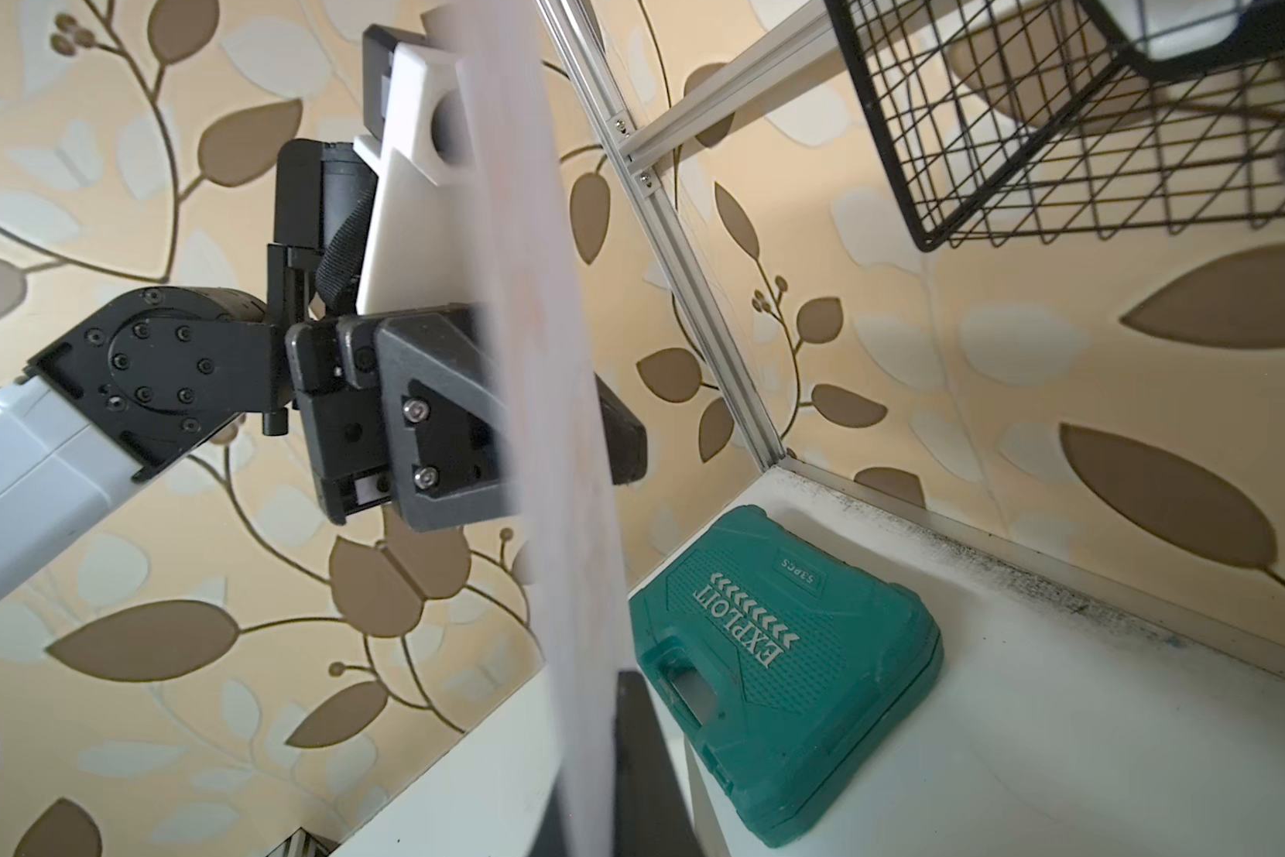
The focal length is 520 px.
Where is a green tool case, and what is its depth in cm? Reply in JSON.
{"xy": [792, 656], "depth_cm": 39.9}
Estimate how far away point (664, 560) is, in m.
0.734
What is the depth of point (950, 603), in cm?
42.9
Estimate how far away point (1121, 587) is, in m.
0.376
